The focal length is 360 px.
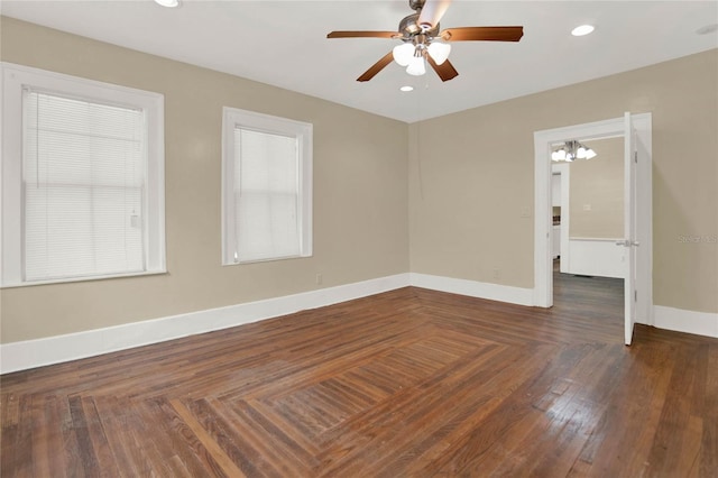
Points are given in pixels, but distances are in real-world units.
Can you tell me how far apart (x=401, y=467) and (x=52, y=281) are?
10.3 feet

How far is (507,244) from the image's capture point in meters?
4.96

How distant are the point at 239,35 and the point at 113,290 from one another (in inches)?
100

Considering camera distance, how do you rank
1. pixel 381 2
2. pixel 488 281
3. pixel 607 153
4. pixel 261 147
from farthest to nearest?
pixel 607 153, pixel 488 281, pixel 261 147, pixel 381 2

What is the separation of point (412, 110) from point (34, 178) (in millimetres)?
4473

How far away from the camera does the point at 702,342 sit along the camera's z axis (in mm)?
3338

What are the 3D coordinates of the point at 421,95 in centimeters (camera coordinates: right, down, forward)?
(82, -187, 466)

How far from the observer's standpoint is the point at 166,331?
3.52m

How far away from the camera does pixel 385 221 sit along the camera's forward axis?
5742mm

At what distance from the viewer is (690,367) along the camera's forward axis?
2801 millimetres

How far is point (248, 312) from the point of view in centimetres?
411

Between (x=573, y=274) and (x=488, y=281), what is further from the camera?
(x=573, y=274)

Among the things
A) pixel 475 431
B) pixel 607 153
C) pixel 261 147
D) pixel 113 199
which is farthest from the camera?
pixel 607 153

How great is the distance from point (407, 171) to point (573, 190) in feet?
11.5

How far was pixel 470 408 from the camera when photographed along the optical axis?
224 centimetres

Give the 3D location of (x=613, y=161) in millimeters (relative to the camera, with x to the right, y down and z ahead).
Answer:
(4640, -1424, 6492)

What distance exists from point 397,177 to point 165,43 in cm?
370

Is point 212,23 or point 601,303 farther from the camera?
point 601,303

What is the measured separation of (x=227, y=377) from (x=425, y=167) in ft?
14.5

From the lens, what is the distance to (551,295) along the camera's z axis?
15.5 feet

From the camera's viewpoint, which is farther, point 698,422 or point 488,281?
point 488,281

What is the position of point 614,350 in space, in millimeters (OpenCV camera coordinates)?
(2267, 992, 3158)

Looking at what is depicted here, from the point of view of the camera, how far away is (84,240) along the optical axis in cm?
314
